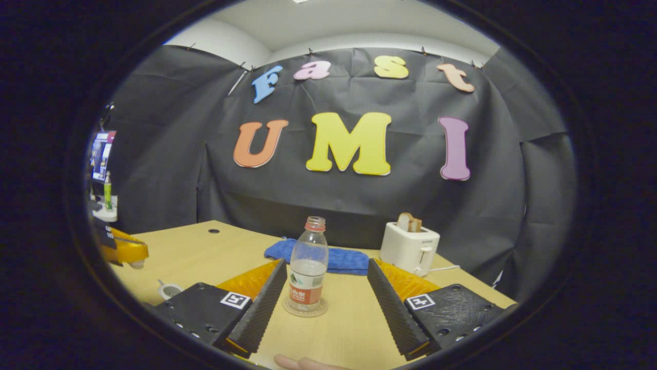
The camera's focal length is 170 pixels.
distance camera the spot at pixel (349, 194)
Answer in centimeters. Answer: 64.6 centimeters.
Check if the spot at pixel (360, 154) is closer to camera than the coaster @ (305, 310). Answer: No.
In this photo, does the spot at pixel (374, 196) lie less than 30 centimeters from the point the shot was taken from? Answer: No.
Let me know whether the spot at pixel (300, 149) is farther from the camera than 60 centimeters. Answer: Yes.
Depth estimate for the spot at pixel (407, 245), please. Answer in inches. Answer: 15.2 inches.
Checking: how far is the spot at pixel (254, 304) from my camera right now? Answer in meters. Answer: 0.063 meters.
